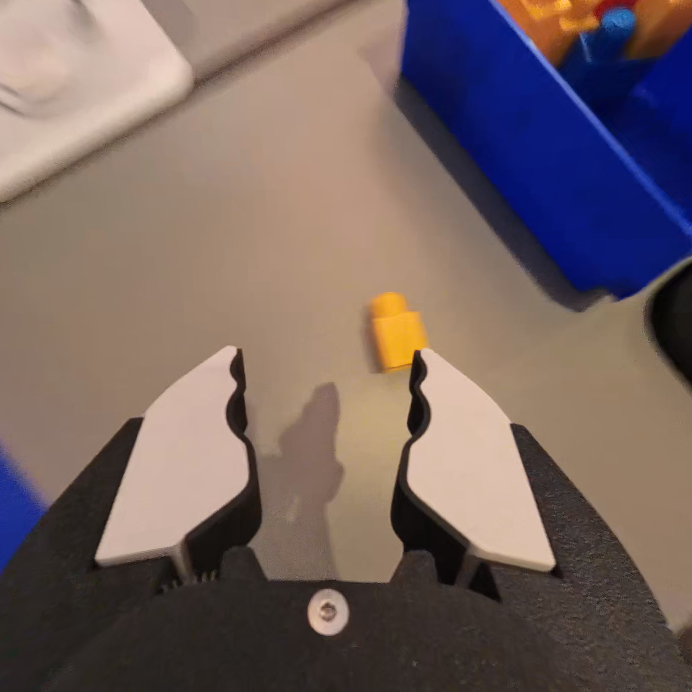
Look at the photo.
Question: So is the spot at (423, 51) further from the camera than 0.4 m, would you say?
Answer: no

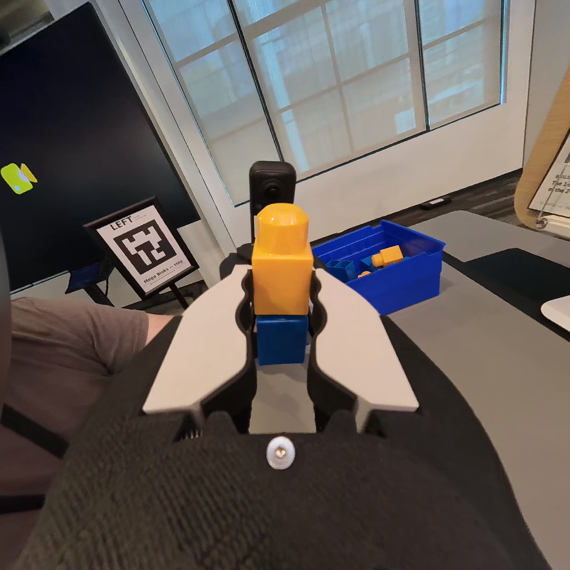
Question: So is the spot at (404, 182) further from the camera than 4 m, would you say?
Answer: no

